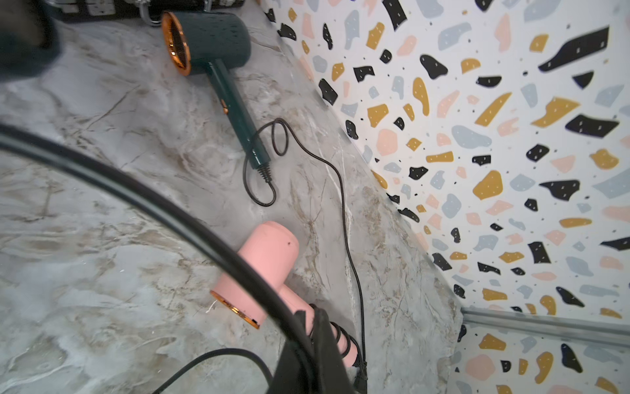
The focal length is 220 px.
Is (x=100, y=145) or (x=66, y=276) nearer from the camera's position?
(x=66, y=276)

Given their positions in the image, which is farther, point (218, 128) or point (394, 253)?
point (394, 253)

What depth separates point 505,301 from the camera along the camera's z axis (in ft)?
1.75

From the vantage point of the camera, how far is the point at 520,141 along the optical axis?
360mm

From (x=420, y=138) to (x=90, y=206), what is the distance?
1.749 ft

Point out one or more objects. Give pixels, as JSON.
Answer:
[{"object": "cord", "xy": [170, 209]}]

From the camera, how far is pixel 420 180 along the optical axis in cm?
49.9

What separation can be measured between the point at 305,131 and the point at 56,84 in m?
0.35

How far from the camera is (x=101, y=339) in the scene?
0.23m

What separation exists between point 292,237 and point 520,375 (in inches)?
22.69

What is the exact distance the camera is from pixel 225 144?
1.178 feet

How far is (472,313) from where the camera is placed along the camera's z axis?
59.2cm

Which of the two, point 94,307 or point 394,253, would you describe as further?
point 394,253

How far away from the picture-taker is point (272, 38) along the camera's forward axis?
18.69 inches

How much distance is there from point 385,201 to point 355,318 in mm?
258

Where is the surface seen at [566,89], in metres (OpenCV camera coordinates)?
(0.350, -0.135, 0.301)

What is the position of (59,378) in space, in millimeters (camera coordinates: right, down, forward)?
(-243, 165, 214)

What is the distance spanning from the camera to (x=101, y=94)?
28.9cm
